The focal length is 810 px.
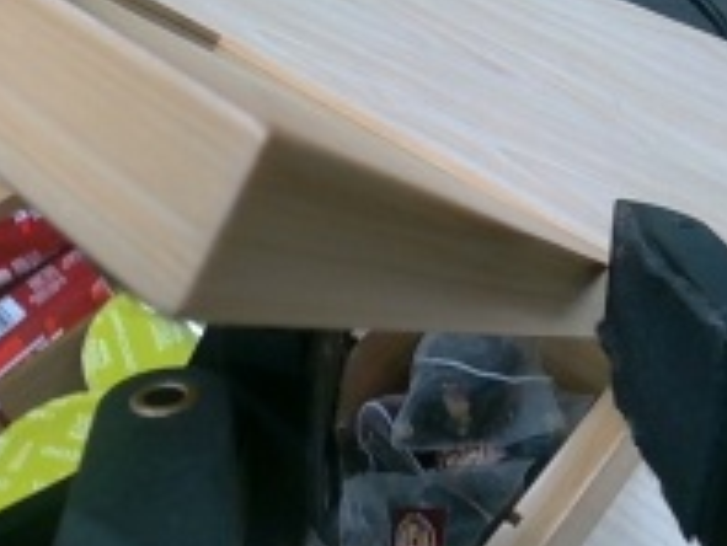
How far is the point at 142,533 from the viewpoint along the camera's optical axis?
5.7 centimetres

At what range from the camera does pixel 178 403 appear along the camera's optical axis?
0.234 feet

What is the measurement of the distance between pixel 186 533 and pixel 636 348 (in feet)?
0.185

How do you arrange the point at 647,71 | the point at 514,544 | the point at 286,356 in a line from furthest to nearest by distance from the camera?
the point at 647,71 > the point at 514,544 > the point at 286,356

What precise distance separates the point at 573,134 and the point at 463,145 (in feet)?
0.196

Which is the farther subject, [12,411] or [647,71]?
[647,71]

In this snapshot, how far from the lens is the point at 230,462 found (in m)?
0.064

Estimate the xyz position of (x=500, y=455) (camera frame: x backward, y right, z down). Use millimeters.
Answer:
(-245, 42, 55)

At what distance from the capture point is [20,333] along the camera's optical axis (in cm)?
26.0

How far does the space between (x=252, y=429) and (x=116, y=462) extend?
0.015 meters

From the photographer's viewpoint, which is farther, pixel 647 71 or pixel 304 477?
pixel 647 71

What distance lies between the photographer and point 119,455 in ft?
0.211

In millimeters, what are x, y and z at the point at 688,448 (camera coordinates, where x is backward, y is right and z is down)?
(-79, 32, 17)

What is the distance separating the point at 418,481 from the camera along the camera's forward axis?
22.7 centimetres

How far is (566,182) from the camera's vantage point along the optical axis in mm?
392

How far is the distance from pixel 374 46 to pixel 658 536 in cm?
31.4

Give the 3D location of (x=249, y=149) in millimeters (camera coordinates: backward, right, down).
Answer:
(-44, -6, -7)

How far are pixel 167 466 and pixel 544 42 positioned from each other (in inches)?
17.79

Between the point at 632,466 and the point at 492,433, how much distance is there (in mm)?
66

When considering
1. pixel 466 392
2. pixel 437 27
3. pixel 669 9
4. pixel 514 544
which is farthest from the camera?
pixel 669 9

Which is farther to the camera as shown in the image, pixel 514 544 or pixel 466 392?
pixel 466 392

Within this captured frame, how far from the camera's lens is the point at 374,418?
248mm

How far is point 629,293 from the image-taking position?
0.093m
